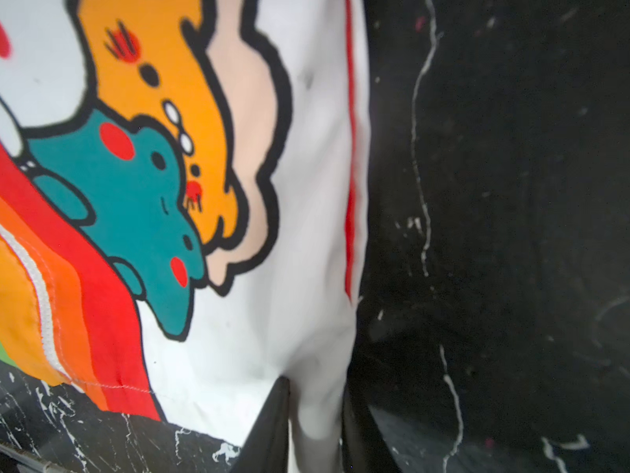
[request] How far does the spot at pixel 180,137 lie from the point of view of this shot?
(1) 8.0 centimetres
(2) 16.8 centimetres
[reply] (1) 8.0 centimetres
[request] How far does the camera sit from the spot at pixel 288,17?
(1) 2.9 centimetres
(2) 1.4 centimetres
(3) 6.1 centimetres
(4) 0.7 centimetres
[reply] (3) 6.1 centimetres
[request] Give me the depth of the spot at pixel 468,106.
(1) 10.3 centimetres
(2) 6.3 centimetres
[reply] (2) 6.3 centimetres
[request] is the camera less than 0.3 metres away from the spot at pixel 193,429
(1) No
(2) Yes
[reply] (2) Yes
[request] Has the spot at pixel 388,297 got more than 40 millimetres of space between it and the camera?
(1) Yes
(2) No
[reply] (1) Yes
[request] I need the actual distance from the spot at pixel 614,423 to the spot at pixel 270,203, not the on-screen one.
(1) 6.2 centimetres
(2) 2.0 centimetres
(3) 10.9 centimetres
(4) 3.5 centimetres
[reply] (3) 10.9 centimetres
